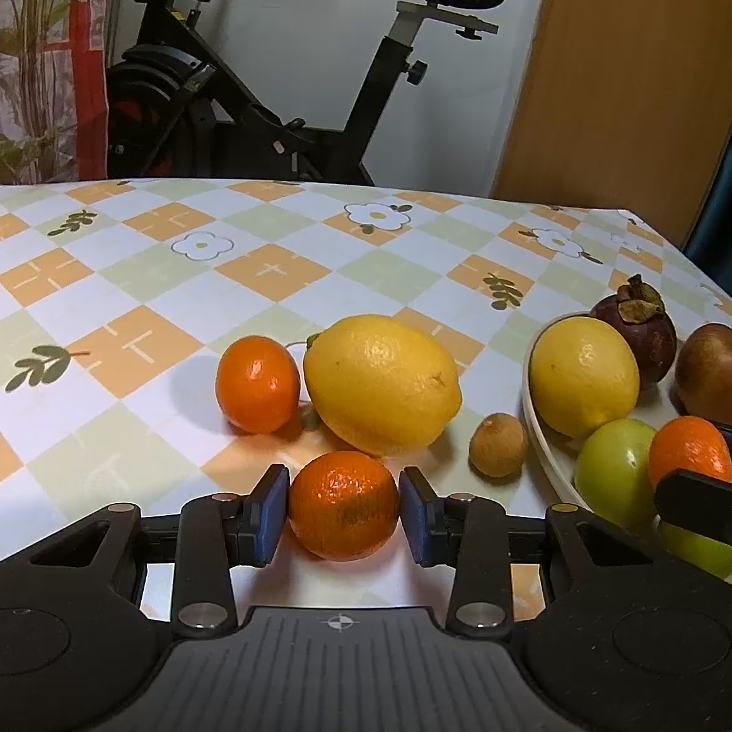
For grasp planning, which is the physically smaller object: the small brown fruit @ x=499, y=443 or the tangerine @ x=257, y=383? the small brown fruit
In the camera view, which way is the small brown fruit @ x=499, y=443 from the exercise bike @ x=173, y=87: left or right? right
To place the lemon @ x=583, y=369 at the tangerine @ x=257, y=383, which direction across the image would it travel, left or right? left
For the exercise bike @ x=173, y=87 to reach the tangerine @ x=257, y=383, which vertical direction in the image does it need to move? down
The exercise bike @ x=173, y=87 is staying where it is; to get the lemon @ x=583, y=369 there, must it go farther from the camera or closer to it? farther
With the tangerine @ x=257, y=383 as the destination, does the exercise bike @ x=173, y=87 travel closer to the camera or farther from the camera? closer
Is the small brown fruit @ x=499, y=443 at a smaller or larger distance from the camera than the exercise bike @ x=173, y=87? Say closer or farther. closer
